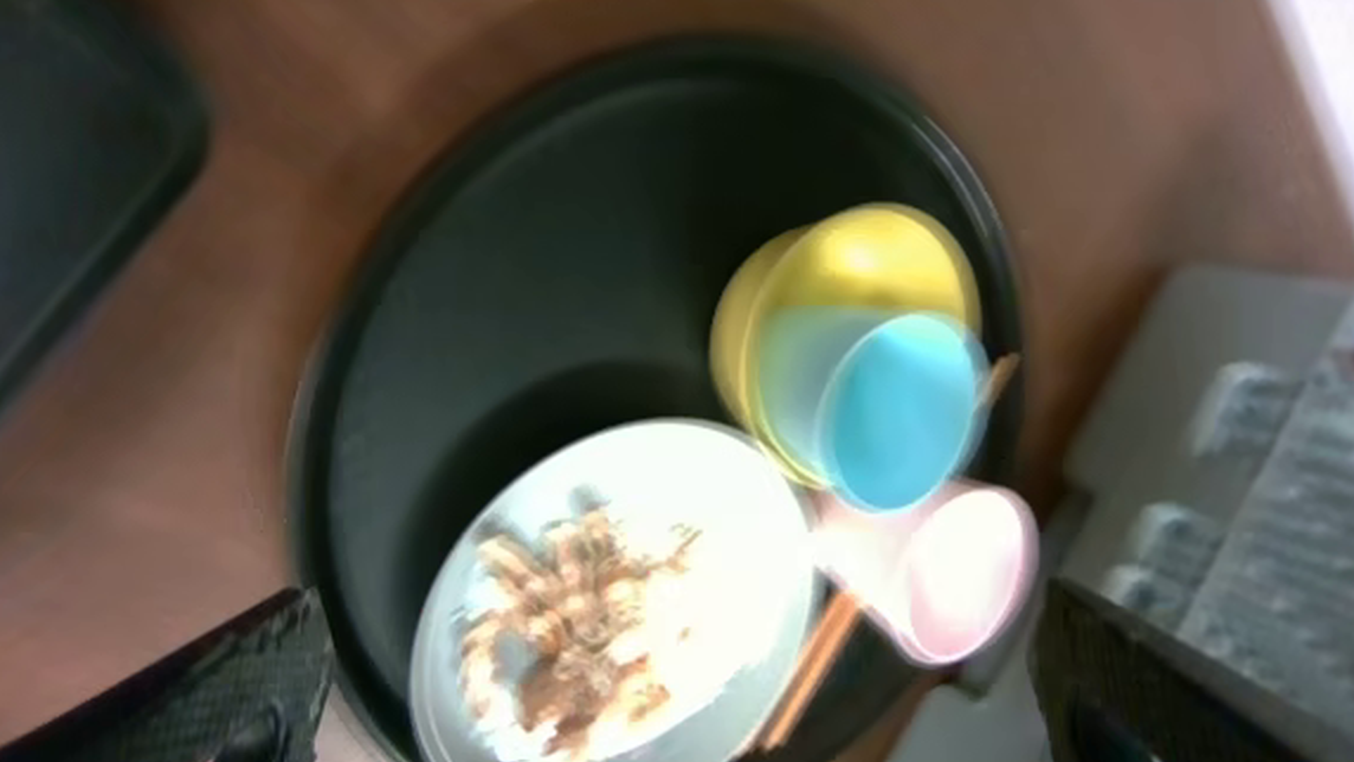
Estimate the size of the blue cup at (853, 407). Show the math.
Real size ≈ 8.7 cm
Opposite edges: (762, 401), (980, 417)
Apparent size = √((980 - 762)² + (417 - 401)²) = 219 px
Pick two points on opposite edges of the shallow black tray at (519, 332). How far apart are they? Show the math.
Real size ≈ 31.5 cm
Opposite edges: (297, 557), (921, 116)
Apparent size = √((921 - 297)² + (557 - 116)²) = 764 px
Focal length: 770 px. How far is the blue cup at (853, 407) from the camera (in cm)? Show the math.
Distance = focal length × real size / apparent size = 770 × 8.7 / 219 = 30.6 cm
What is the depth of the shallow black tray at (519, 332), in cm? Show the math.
Distance = focal length × real size / apparent size = 770 × 31.5 / 764 = 31.7 cm
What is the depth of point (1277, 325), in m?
0.444
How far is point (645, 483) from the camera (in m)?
0.333
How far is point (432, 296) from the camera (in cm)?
28.1
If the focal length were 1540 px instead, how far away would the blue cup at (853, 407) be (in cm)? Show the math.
Distance = focal length × real size / apparent size = 1540 × 8.7 / 219 = 61.2 cm
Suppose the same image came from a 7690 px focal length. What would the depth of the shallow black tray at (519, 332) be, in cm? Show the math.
Distance = focal length × real size / apparent size = 7690 × 31.5 / 764 = 317.1 cm
